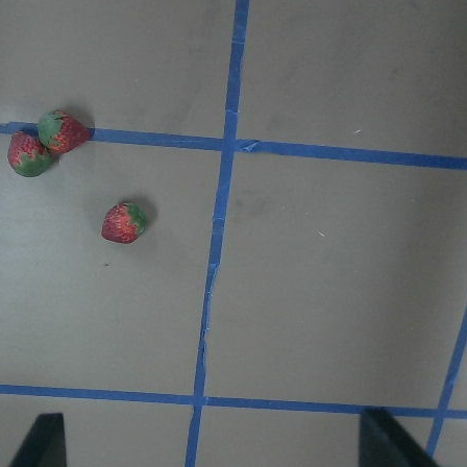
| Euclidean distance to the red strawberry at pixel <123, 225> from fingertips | 23.2 cm |
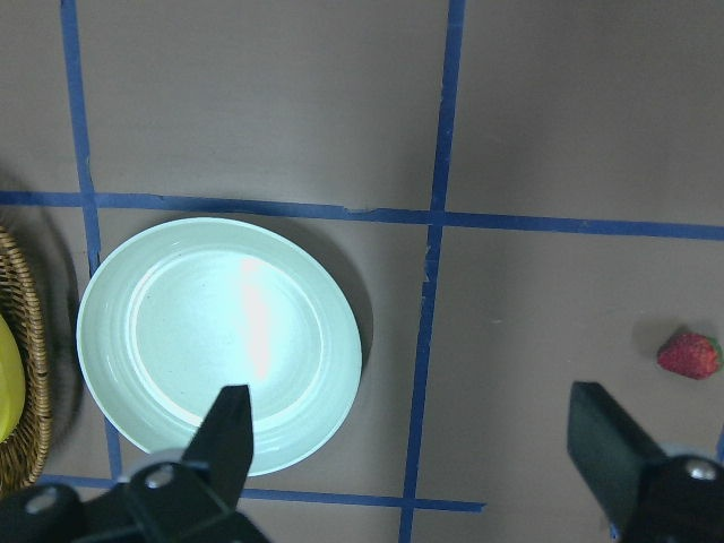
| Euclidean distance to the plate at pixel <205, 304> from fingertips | 25.2 cm |
